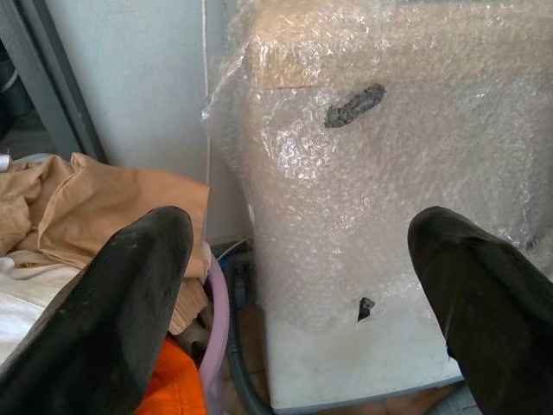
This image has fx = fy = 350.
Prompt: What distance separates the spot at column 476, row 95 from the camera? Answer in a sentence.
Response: Seen from the camera, the spot at column 476, row 95 lies at a depth of 0.294 m.

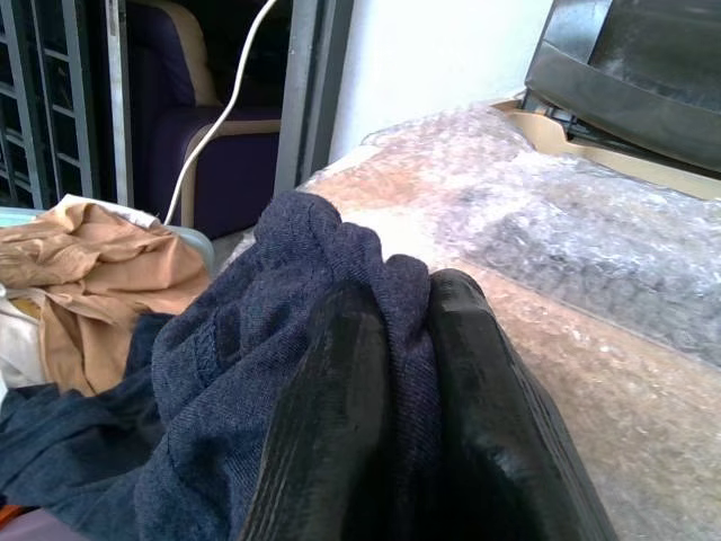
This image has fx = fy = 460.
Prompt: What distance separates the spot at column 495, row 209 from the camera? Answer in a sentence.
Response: Seen from the camera, the spot at column 495, row 209 lies at a depth of 0.246 m.

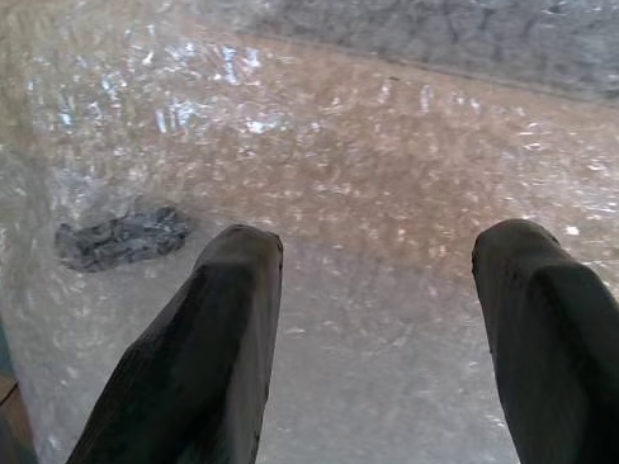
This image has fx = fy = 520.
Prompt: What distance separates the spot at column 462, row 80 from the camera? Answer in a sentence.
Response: Seen from the camera, the spot at column 462, row 80 lies at a depth of 0.130 m.

